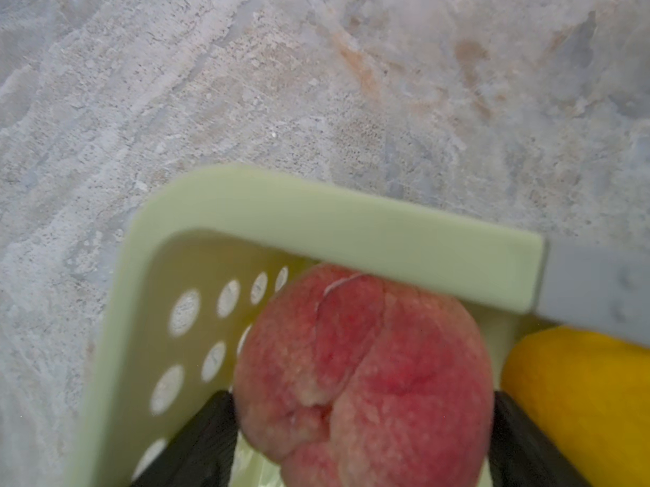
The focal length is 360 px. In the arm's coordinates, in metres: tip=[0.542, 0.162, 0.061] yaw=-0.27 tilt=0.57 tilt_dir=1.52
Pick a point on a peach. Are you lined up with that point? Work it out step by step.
Peach: at (363, 374)
Going straight down, the gripper lands at: (366, 411)
Offset right in the picture ≈ 0.002 m
Offset up in the picture ≈ 0.016 m
Picture right, in the arm's axes = (cos(yaw), sin(yaw)) = (cos(-0.27), sin(-0.27)) = (0.964, -0.267)
Picture up, in the arm's axes = (-sin(yaw), cos(yaw)) = (0.267, 0.964)
Move = offset right * picture right + offset up * picture up = 0.002 * (0.964, -0.267) + 0.016 * (0.267, 0.964) = (0.006, 0.015) m
Goal = tip + move = (0.542, 0.162) + (0.006, 0.015) = (0.548, 0.177) m
Length of the move = sqrt(0.006^2 + 0.015^2) = 0.016 m
Lined up (within 0.02 m)? 0.016 < 0.02, so yes
